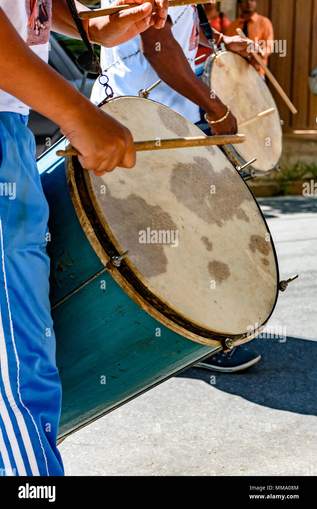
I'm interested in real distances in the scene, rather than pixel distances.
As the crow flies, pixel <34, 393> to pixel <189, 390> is 136 centimeters.
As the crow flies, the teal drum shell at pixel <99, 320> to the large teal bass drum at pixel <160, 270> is 16 centimeters.
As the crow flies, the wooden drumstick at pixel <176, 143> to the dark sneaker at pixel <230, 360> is 151 centimeters.
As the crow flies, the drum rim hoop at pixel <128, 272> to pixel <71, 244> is 13 centimeters.
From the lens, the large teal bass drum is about 181 centimeters away.
